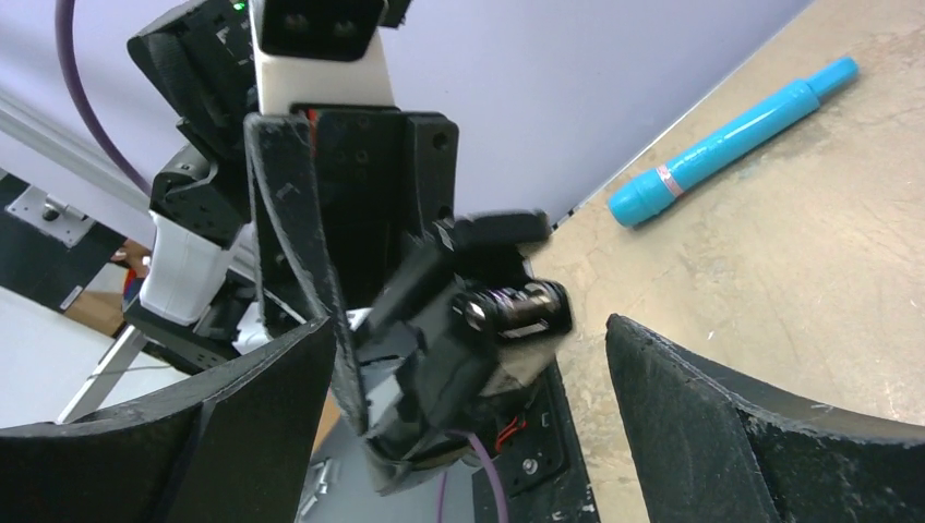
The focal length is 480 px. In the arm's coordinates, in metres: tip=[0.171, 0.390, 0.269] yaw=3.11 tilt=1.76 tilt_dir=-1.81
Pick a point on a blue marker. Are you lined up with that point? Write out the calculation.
Blue marker: at (732, 135)
Spot straight below the gripper: (465, 351)
Offset right in the image ≈ 0.158 m
Offset up in the image ≈ 0.325 m
Image right, in the arm's axes = (cos(yaw), sin(yaw)) = (cos(3.11), sin(3.11)) = (-1.000, 0.032)
Image up, in the arm's axes = (-sin(yaw), cos(yaw)) = (-0.032, -1.000)
Move = offset right × image right + offset up × image up = 0.158 × (-1.000, 0.032) + 0.325 × (-0.032, -1.000) = (-0.168, -0.320) m
Target = tip + move = (0.171, 0.390) + (-0.168, -0.320) = (0.003, 0.070) m
Length of the move = √((-0.168)² + (-0.320)²) = 0.361 m
Lined up (within 0.02 m)? 0.361 ≥ 0.02, so no
